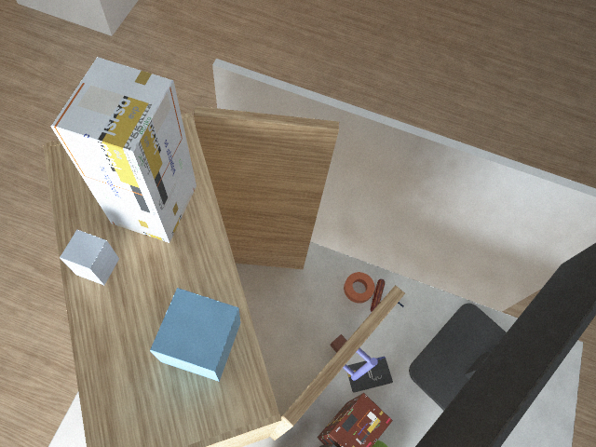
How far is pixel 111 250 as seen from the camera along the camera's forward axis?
0.502 metres

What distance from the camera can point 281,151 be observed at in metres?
0.673

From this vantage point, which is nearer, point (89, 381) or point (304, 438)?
point (89, 381)

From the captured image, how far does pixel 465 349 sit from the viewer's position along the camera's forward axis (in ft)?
3.389

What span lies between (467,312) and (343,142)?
46.2cm

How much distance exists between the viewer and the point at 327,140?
2.104ft

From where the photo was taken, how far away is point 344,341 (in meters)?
1.004

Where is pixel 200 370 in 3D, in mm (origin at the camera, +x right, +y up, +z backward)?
(-87, -132, -447)

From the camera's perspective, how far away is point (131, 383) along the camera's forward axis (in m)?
0.477

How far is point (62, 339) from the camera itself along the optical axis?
1.785 metres

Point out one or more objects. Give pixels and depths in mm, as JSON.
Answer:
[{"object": "cube", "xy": [196, 334], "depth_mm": 442}, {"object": "screwdriver", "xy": [377, 294], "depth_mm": 1062}, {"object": "box", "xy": [356, 424], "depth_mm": 803}, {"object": "card", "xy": [372, 376], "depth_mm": 1004}]

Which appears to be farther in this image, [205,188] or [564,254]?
[564,254]

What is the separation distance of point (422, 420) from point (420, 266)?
63.1 centimetres

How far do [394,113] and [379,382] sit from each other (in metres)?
1.597

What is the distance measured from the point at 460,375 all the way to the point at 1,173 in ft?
6.330

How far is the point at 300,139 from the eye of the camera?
0.644 metres

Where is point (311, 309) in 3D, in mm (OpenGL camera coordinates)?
(29, -182, -1054)

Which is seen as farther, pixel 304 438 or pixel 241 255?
pixel 241 255
